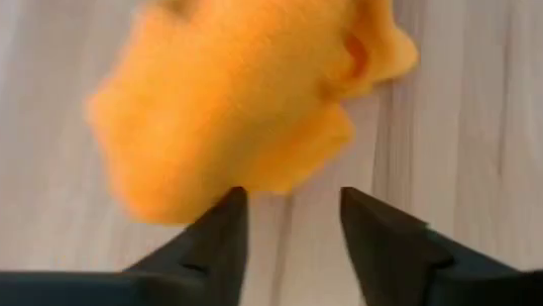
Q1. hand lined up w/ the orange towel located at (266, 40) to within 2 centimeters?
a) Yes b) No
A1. b

